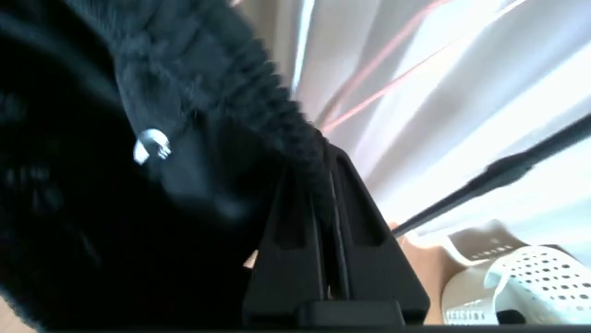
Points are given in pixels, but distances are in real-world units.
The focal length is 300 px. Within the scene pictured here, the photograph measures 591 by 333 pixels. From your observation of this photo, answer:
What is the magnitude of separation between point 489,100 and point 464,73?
0.071 meters

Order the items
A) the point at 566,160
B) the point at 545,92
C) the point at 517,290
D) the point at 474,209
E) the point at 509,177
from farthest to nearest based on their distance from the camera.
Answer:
the point at 517,290 > the point at 474,209 > the point at 566,160 > the point at 545,92 > the point at 509,177

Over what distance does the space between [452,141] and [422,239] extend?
1.995 ft

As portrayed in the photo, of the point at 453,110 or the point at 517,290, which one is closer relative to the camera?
the point at 453,110

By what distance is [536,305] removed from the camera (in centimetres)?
105.0

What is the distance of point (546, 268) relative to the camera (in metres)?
0.959

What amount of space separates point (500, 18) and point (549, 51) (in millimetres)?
88

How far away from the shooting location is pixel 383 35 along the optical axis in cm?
55.4

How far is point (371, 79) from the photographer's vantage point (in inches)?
25.02

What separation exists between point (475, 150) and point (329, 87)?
36.2 centimetres

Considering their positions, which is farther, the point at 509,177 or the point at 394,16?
the point at 394,16

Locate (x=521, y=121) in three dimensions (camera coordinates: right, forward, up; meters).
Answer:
(0.430, 0.562, 0.084)

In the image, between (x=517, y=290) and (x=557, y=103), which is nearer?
(x=557, y=103)

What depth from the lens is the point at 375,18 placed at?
0.559m

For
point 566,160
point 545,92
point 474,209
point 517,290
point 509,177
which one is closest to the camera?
point 509,177

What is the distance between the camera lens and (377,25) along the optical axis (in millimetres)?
560

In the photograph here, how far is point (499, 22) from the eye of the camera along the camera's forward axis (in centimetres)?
47.1

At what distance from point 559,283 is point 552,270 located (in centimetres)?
5.3

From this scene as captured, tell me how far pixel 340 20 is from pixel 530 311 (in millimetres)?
1226

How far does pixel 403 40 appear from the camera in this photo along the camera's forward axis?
51.5cm

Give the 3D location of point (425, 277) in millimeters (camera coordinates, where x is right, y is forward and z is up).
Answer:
(501, 1138, -421)

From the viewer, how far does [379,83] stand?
0.623 m

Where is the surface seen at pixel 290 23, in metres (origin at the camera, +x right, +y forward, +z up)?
(-0.006, 0.586, 0.279)
